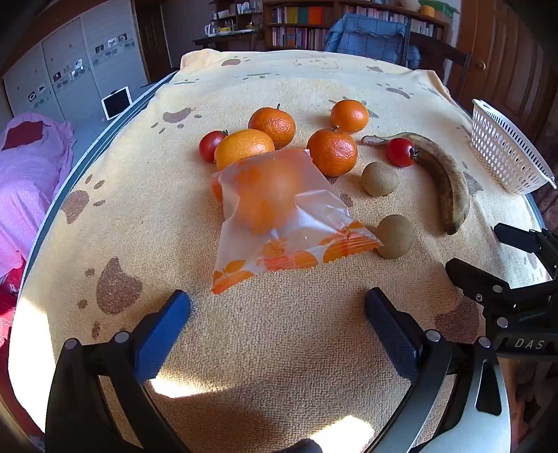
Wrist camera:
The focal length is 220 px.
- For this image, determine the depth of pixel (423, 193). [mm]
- 155 millimetres
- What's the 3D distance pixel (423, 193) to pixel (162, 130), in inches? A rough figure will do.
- 11 inches
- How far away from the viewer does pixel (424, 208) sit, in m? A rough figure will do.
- 0.15 metres
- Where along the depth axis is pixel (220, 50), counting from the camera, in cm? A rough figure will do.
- 219 centimetres
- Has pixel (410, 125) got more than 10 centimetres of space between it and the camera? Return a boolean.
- true
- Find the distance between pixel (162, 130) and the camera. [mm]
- 212 millimetres
